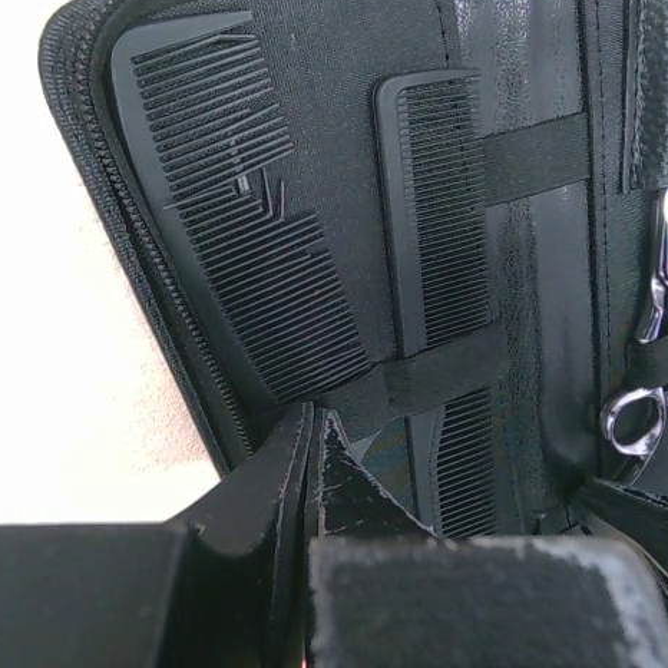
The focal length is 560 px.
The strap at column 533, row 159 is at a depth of 5.9 inches.
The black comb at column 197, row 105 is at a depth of 4.6 inches.
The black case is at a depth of 5.6 inches.
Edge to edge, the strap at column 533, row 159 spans 0.7 inches.
